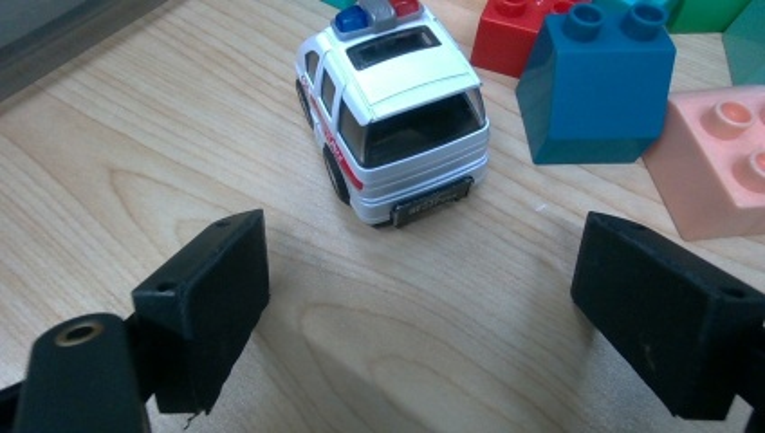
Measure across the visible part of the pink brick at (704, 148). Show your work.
Physical size: about 3.9 cm
Edges: (704, 92), (704, 237)
Size in pixels = 237 - 92 = 145 px
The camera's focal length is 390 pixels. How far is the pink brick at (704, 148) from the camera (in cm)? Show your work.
Depth = focal length * physical size / size in pixels = 390 * 3.9 / 145 = 10.5 cm
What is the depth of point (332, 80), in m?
0.090
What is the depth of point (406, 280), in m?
0.103
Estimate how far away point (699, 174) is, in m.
0.100
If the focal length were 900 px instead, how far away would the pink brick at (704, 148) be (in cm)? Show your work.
Depth = focal length * physical size / size in pixels = 900 * 3.9 / 145 = 24.2 cm
